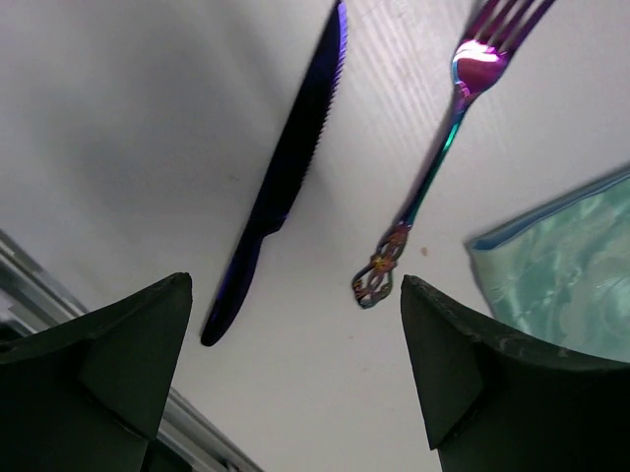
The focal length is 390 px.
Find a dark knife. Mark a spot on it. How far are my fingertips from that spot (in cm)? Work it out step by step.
Where the fingertips would meet: at (293, 283), depth ≈ 14.9 cm
Dark knife: at (293, 151), depth ≈ 20.0 cm
Ahead = object depth − fingertip depth = 20.0 − 14.9 = 5.1 cm
Right of the fingertips ≈ -0.2 cm
Down from the fingertips ≈ -6.2 cm
Distance = √(ahead² + right² + down²) = √(5.1² + (-0.2)² + (-6.2)²) = 8.0 cm
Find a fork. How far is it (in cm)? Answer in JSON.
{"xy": [502, 25], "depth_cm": 17.1}
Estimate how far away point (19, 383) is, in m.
0.06
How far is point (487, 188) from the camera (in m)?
0.21
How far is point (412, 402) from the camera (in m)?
0.30
